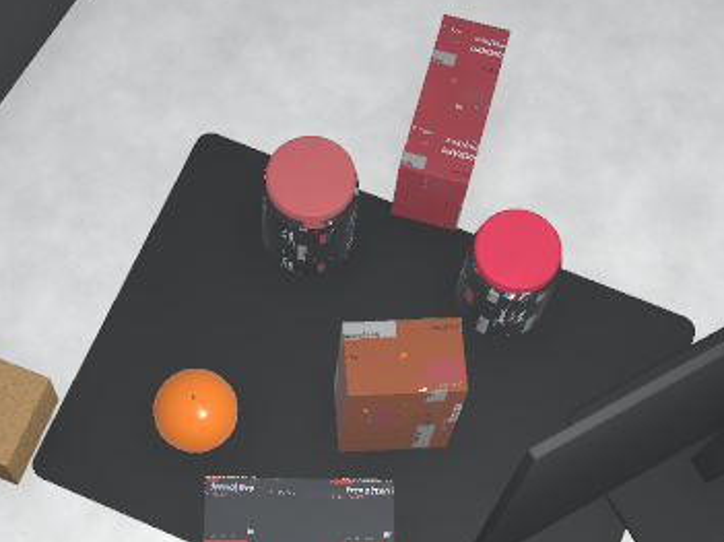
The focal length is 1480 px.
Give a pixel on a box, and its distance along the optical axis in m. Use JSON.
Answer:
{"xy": [448, 122], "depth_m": 1.350}

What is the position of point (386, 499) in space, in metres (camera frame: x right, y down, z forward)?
(0.021, 0.194, 1.246)

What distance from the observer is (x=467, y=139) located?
52.92 inches

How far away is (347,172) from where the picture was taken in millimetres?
1293

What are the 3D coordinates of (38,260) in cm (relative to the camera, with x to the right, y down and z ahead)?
(-30.6, -1.0, 138.1)

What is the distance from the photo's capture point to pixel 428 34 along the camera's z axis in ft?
4.927

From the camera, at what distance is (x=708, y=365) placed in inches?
36.44

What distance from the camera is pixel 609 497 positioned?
1313mm

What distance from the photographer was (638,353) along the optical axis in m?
1.378

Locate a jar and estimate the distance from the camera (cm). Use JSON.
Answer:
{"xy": [308, 205], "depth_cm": 127.8}

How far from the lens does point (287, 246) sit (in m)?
1.336

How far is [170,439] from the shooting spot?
127.7 cm
